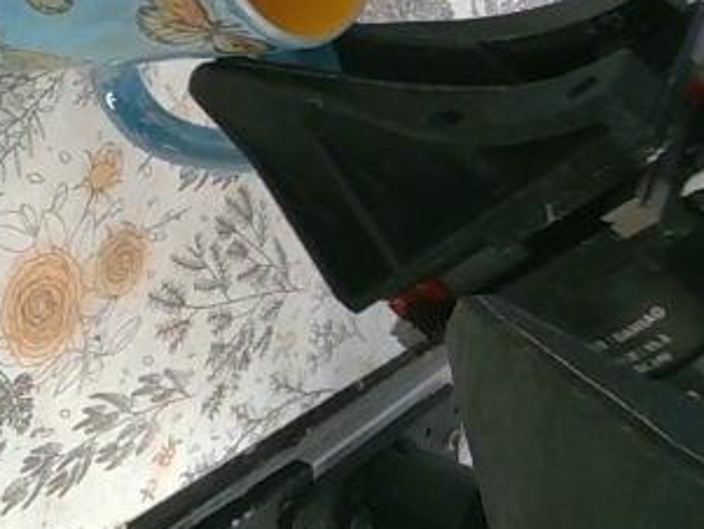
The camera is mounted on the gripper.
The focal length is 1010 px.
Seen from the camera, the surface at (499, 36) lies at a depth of 0.264 metres.
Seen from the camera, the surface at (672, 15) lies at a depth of 0.241 metres.
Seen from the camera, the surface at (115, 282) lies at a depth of 0.385 metres.
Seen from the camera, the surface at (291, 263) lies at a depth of 0.494 metres.
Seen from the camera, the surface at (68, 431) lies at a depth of 0.378 metres.
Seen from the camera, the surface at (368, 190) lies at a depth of 0.265 metres.
